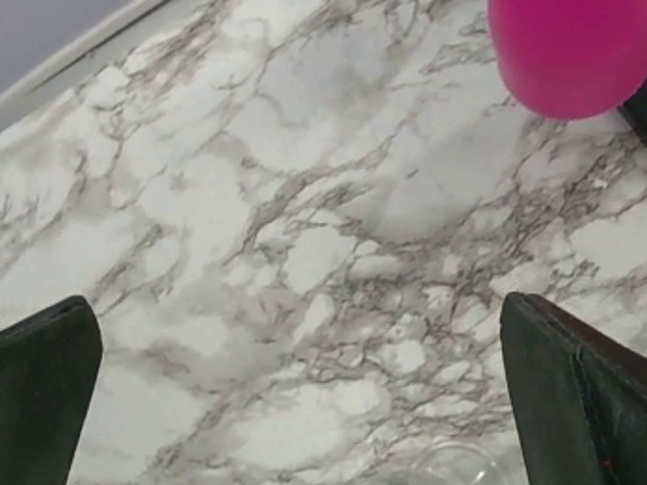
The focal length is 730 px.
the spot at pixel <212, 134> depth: 58.2 centimetres.
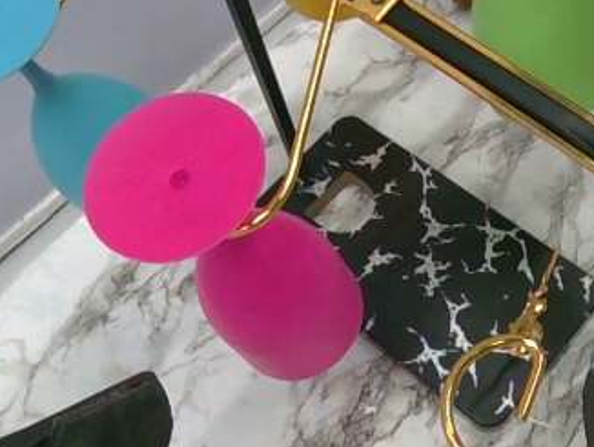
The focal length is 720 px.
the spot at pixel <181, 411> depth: 54.5 centimetres.
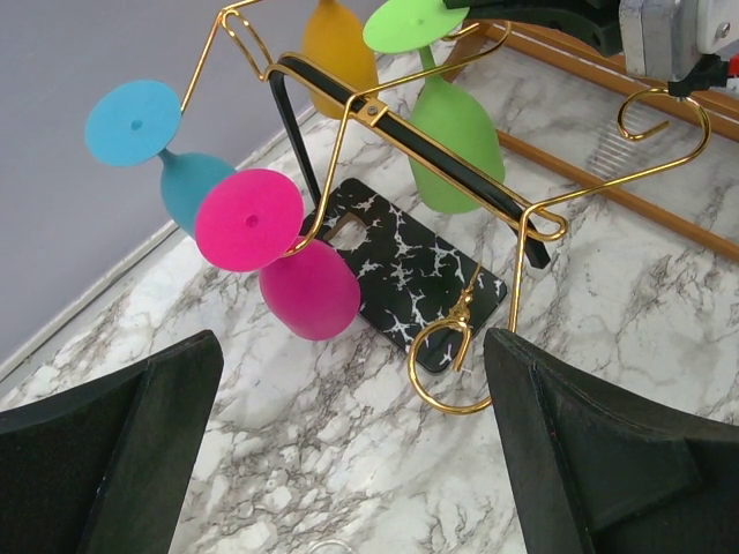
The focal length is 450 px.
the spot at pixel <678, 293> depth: 52.7 centimetres.
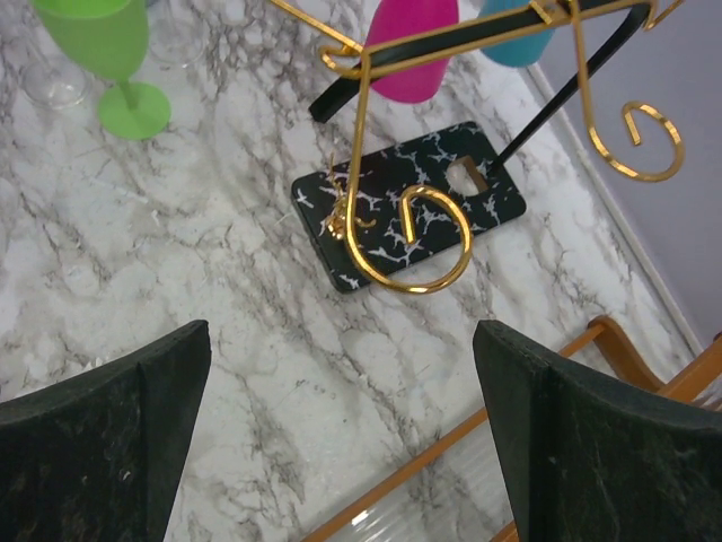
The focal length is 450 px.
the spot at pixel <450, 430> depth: 45.4 centimetres.
